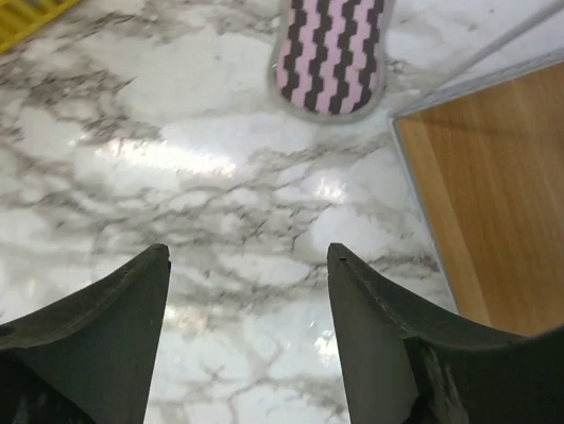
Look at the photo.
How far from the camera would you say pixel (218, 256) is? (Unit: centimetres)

35.0

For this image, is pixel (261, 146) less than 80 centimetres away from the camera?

yes

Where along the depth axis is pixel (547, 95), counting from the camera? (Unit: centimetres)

33.3

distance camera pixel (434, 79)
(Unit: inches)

13.6

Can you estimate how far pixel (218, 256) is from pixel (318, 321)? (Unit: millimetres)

99

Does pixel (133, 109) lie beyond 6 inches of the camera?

yes

